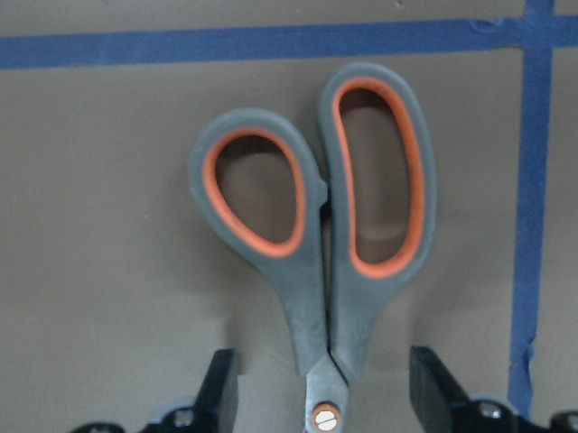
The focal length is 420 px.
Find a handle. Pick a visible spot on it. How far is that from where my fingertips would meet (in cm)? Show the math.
Where the fingertips would meet: at (322, 368), depth ≈ 16.0 cm
Handle: at (362, 284), depth ≈ 14.0 cm
Ahead = object depth − fingertip depth = 14.0 − 16.0 = -2.0 cm
Right of the fingertips ≈ 1.2 cm
Down from the fingertips ≈ -3.6 cm
Straight-line distance = √(ahead² + right² + down²) = √((-2.0)² + 1.2² + (-3.6)²) = 4.3 cm
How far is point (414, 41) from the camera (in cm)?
13.7
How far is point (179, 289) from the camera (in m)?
0.15
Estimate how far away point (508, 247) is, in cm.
15.0
